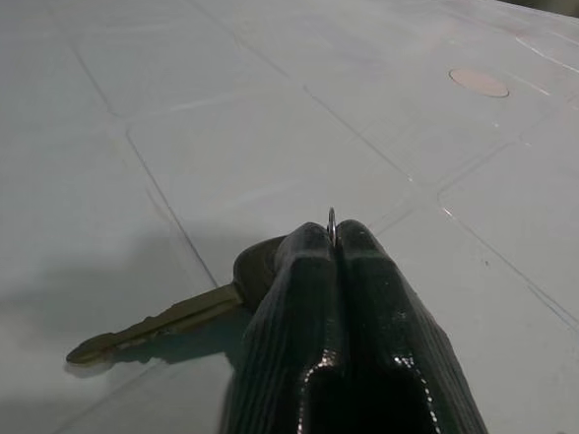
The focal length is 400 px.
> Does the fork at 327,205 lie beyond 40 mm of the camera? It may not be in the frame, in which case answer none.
none
